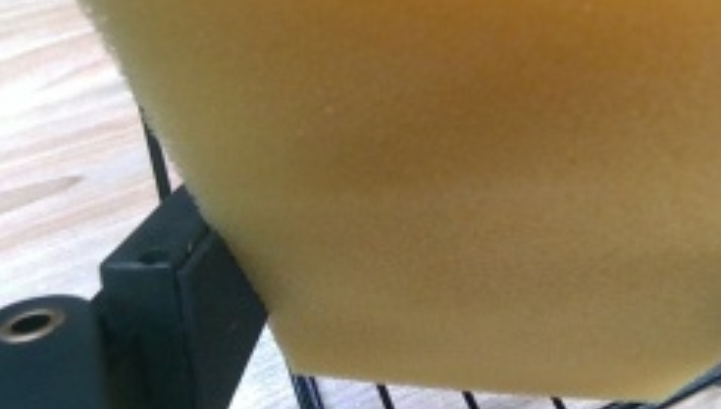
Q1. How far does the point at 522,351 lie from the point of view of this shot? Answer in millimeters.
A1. 82 millimeters

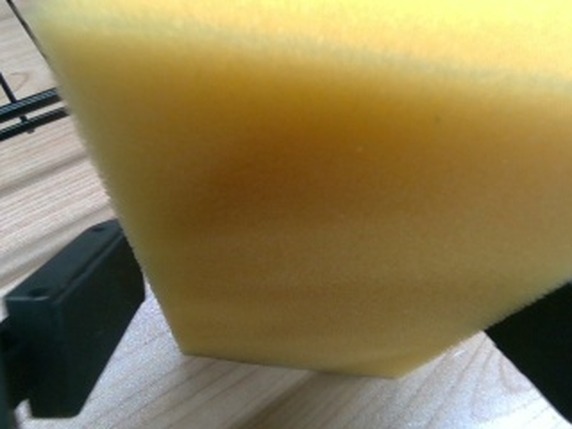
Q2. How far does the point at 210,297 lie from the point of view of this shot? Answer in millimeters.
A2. 66 millimeters

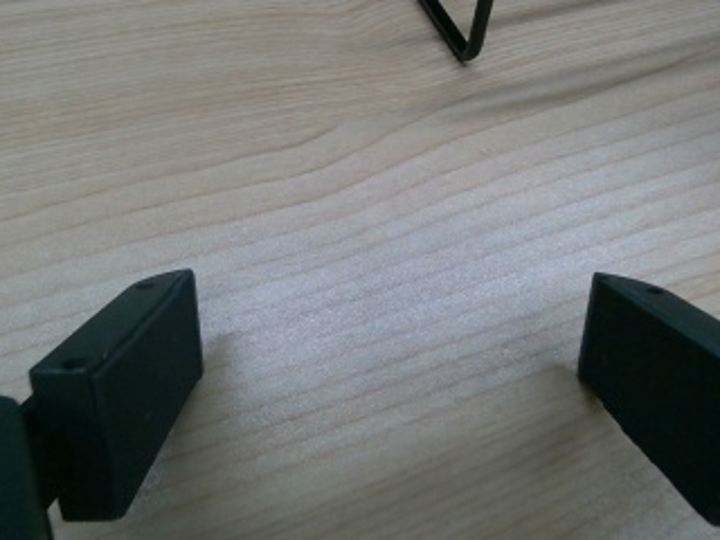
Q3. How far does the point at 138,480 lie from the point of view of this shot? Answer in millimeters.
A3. 68 millimeters

